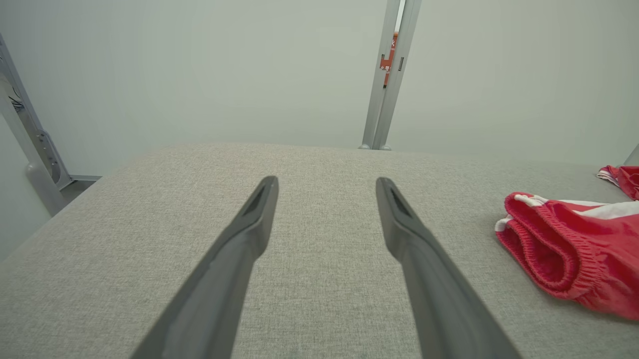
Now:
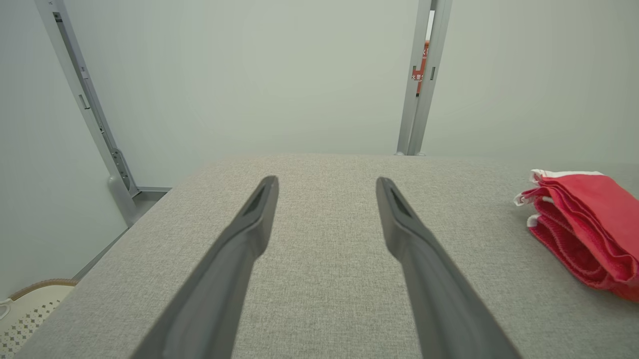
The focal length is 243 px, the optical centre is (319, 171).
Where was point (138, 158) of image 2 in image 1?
[69, 142]
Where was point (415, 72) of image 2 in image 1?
[383, 62]
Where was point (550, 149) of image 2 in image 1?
[506, 147]
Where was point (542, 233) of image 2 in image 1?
[509, 239]
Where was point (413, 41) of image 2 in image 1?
[381, 32]
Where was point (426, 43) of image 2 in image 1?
[395, 34]
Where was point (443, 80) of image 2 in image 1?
[410, 72]
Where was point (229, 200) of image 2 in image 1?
[161, 199]
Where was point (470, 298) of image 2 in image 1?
on the gripper
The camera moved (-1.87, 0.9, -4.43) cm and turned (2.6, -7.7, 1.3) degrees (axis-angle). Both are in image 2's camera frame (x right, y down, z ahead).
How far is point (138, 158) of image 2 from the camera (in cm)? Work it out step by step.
In image 1: (69, 142)
Lens distortion: too large to triangulate
Estimated depth ≈ 85.0 cm
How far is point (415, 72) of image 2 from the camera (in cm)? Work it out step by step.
In image 1: (383, 62)
Lens distortion: small
With the camera's turn undone = (383, 62) rotated by (-2.6, 7.7, -1.3) degrees = (415, 69)
Disparity in y = 69 - 72 = -3 px, too small to triangulate
Estimated depth ≈ 67.1 cm
